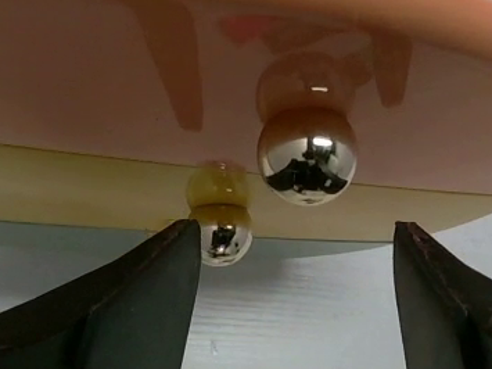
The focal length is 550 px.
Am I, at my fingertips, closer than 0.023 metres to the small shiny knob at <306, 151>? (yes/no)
No

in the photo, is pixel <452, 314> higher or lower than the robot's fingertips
Lower

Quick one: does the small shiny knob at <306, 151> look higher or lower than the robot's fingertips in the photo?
Higher

